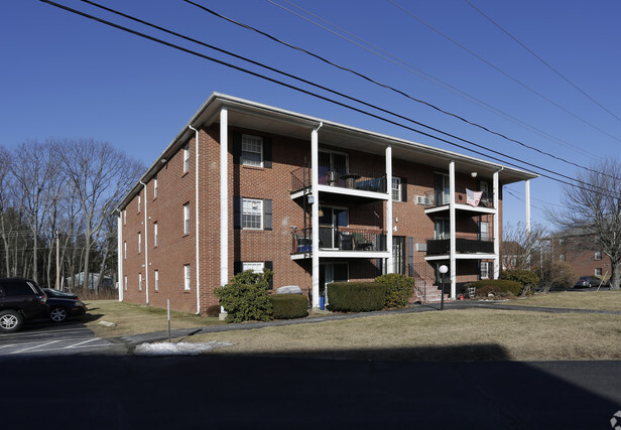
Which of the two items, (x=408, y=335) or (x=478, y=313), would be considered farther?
(x=478, y=313)

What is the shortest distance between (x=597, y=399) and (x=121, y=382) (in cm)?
696

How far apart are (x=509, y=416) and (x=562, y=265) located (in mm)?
28594

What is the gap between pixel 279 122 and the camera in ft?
62.8

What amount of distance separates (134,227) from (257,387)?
27727mm

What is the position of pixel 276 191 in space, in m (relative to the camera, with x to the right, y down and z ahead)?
(-1.47, -1.01, 20.27)

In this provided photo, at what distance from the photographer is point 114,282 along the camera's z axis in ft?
203

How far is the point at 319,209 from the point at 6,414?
16326 mm

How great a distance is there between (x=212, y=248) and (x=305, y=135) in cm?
664

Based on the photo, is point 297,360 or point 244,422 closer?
point 244,422

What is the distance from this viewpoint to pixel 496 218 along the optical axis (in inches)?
1096

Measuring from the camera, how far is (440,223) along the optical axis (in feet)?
89.8

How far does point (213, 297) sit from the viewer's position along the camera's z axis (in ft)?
59.4

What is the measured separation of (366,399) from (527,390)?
7.87 feet

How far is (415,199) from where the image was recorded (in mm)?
25816

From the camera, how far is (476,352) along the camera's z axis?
9.58 metres

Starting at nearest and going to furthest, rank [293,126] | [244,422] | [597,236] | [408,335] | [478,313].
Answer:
[244,422]
[408,335]
[478,313]
[293,126]
[597,236]

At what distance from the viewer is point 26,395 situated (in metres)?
6.71

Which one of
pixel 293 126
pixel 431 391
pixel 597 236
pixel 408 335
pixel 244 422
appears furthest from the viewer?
pixel 597 236

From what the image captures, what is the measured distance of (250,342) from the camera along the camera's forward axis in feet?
36.5

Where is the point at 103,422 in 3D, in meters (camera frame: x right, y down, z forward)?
(-2.41, 2.41, 5.41)

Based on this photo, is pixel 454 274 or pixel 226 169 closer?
pixel 226 169

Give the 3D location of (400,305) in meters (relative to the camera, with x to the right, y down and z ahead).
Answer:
(3.84, 3.86, 19.76)
